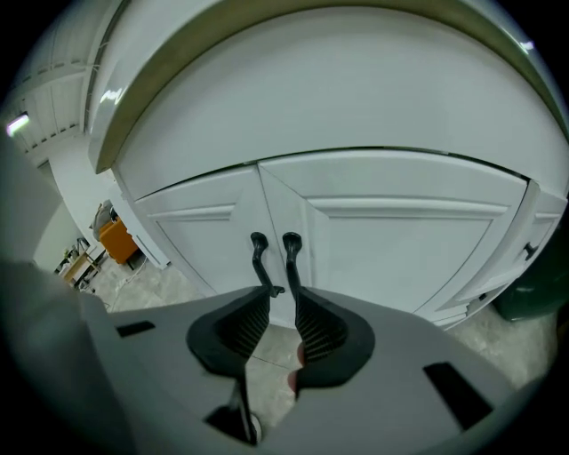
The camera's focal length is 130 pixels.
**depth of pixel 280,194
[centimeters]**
Roughly 10.4 cm.

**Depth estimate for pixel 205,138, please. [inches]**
About 3.4 in from the camera.

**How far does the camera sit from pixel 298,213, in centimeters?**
Roughly 11.2 cm.

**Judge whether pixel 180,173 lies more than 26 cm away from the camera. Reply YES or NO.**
NO

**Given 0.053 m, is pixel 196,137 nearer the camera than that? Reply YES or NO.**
NO

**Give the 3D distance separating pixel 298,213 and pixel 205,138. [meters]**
The distance is about 0.097 m.

